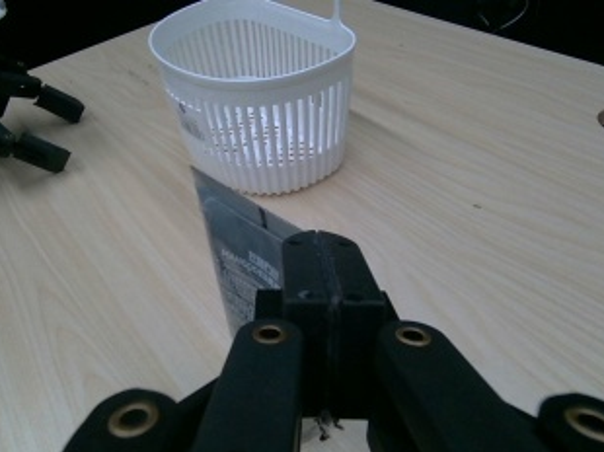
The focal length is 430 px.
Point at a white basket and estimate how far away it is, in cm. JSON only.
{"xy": [256, 57], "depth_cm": 38.3}
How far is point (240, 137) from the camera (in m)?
0.288
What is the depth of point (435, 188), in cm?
32.2
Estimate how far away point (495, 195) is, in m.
0.311
